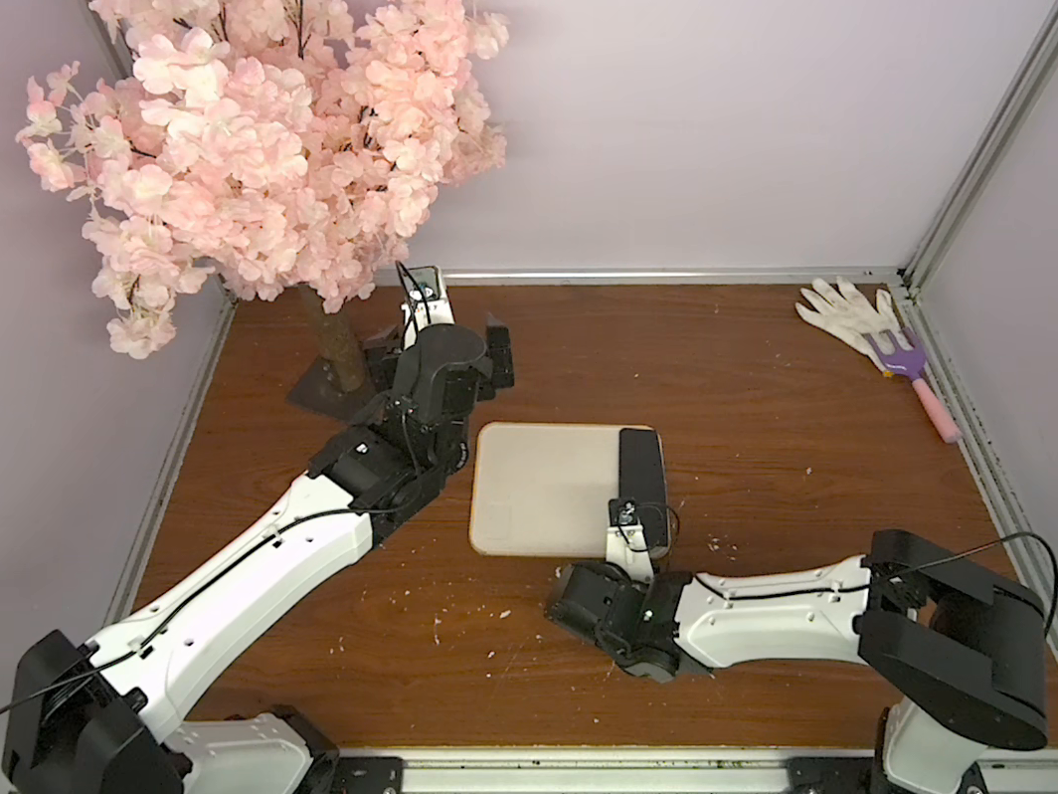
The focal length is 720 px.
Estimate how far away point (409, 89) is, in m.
0.72
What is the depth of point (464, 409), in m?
0.58
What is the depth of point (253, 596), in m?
0.46
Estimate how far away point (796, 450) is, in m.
1.02
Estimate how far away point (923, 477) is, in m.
1.00
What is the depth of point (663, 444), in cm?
102.3
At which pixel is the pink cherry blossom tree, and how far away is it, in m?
(258, 103), 0.558 m
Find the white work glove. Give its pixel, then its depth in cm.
(840, 313), 117.9 cm
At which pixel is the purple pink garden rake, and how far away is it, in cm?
(908, 359), 111.1 cm
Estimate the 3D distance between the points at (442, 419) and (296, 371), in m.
0.62
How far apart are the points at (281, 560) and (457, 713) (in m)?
0.43
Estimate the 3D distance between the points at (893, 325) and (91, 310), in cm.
111.4
